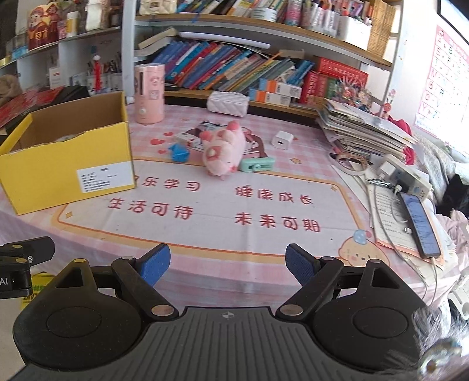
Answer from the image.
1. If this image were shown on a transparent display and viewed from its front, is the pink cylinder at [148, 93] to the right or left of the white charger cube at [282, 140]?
left
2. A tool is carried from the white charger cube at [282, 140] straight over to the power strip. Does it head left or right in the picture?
right
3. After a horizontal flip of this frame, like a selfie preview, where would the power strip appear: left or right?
left
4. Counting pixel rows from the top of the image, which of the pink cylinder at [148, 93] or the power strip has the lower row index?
the pink cylinder
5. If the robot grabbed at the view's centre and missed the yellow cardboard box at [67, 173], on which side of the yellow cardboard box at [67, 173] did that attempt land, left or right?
right
